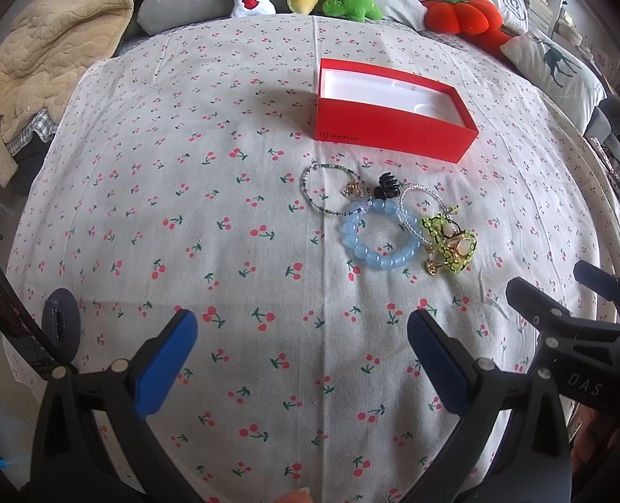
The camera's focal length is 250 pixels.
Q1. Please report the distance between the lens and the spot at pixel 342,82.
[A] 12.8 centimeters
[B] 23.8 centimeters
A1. B

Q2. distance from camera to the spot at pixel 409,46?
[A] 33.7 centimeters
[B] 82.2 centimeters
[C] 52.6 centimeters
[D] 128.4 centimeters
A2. A

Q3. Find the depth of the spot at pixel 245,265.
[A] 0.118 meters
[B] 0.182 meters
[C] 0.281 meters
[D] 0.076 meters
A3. B

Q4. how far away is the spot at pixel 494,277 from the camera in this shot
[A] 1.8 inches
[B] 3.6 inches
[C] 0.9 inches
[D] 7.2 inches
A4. D

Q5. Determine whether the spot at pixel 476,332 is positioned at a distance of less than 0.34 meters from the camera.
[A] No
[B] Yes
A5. B

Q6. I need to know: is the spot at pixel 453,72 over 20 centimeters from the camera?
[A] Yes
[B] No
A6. A

